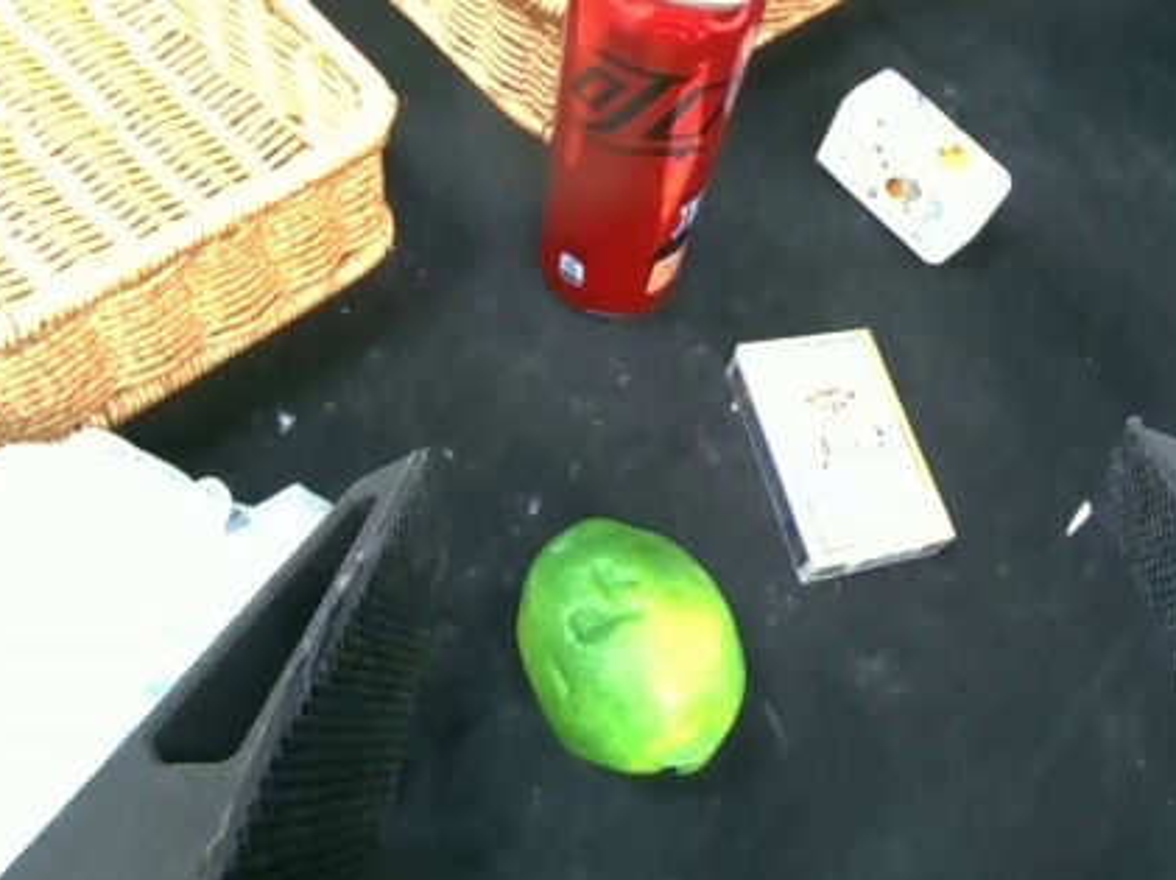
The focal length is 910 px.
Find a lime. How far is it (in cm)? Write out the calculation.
Position in the image: (629, 649)
Edge pixels: (631, 526), (631, 775)
Size in the image = 775 - 526 = 249 px
Actual size ≈ 7.3 cm
Depth = focal length * actual size / size in the image = 910 * 7.3 / 249 = 26.7 cm
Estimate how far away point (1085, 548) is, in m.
0.385
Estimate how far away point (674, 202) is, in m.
0.320
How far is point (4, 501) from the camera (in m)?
0.185
